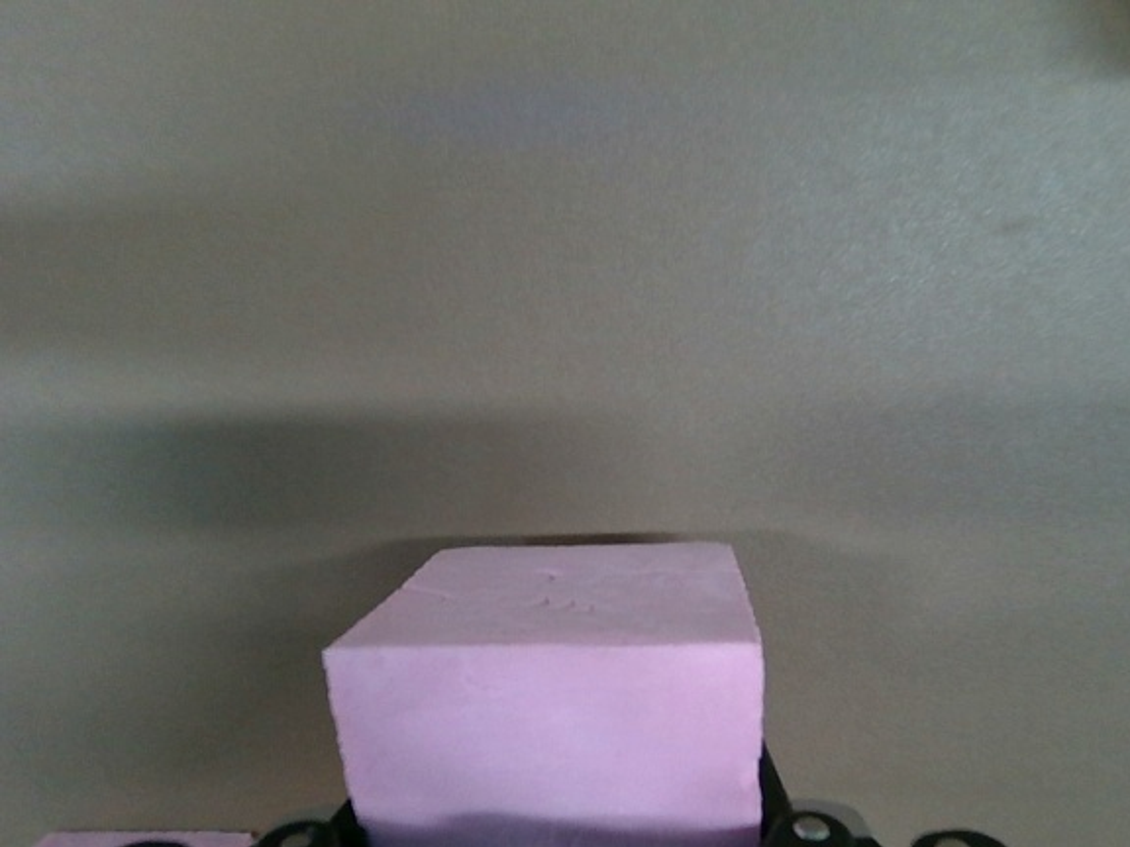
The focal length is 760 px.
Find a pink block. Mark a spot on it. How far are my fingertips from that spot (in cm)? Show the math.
Where the fingertips would meet: at (582, 749), depth: about 16.4 cm
Pink block: at (546, 710), depth: about 10.6 cm
Ahead = object depth - fingertip depth = 10.6 - 16.4 = -5.8 cm
Right of the fingertips: about -0.1 cm
Down from the fingertips: about -2.7 cm
Straight-line distance = sqrt(ahead^2 + right^2 + down^2) = sqrt((-5.8)^2 + (-0.1)^2 + (-2.7)^2) = 6.4 cm
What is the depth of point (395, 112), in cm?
18.0
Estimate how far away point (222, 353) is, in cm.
19.2
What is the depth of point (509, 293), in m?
0.187
